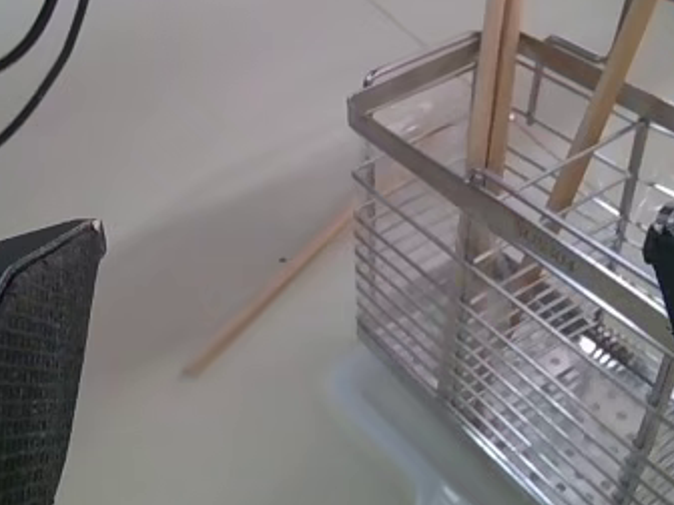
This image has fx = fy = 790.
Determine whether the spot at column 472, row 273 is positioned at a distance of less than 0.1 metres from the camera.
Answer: No.
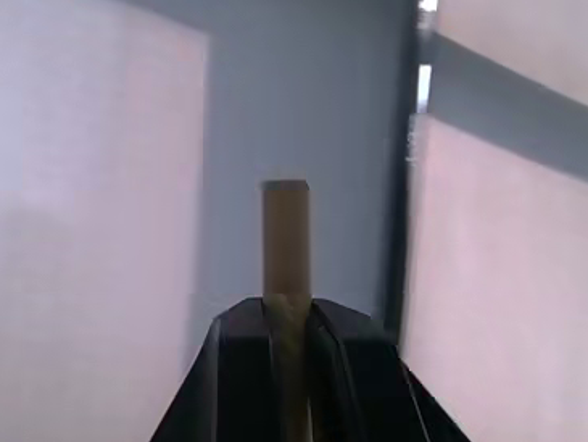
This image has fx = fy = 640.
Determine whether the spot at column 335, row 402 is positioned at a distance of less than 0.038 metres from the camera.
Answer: No.
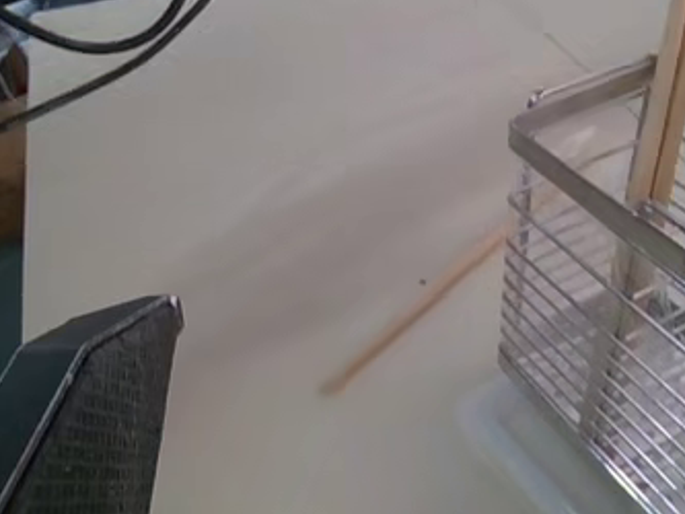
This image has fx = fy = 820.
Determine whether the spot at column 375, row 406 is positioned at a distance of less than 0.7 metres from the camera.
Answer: Yes.
